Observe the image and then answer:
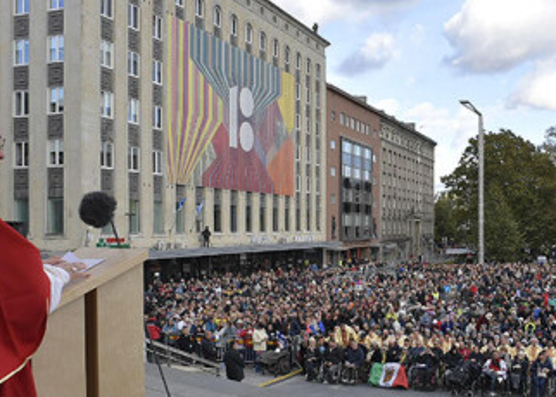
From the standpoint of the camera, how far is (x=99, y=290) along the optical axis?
3.22m

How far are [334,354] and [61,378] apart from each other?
14145 millimetres

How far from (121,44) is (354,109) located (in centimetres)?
3910

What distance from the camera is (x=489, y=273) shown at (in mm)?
33486

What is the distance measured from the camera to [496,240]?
2165 inches

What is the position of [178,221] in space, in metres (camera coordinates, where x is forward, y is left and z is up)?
(42.95, 6.16, -1.53)

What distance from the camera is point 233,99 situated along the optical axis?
157ft

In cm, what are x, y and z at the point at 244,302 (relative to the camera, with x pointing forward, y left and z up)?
(2534, 125, -396)

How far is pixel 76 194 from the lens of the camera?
117 ft

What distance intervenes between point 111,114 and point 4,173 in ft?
20.7

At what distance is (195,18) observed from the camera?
45.4 meters

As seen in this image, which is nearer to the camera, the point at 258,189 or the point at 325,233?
the point at 258,189

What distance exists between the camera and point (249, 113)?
4992cm

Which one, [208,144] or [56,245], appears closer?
[56,245]

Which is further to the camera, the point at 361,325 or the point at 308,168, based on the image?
the point at 308,168

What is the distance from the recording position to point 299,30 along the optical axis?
59580mm

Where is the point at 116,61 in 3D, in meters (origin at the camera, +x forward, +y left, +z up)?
(38.53, 8.74, 7.44)

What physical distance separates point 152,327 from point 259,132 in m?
31.8

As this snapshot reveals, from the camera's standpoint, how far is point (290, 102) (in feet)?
187

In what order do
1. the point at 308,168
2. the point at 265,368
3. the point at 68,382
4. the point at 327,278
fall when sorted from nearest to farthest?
the point at 68,382
the point at 265,368
the point at 327,278
the point at 308,168

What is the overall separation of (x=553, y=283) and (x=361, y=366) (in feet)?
53.2

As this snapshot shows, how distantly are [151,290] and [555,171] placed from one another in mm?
48705

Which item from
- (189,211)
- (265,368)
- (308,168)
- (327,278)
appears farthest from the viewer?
(308,168)
